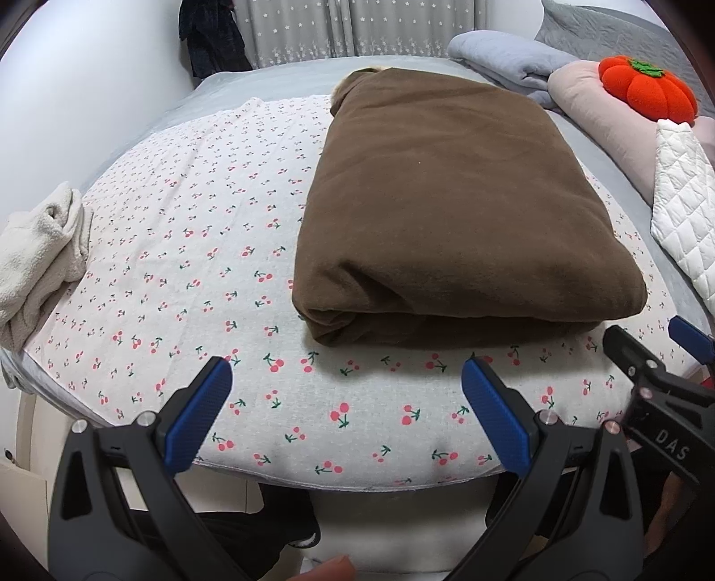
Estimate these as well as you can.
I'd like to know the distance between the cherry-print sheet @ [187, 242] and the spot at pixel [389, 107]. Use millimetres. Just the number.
253
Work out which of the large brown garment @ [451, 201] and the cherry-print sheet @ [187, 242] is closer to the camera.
large brown garment
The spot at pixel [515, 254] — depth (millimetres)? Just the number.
133
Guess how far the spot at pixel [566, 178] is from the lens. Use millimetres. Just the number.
159
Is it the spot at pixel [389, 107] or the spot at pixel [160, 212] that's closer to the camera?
spot at pixel [389, 107]
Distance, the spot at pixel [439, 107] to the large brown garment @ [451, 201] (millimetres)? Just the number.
142
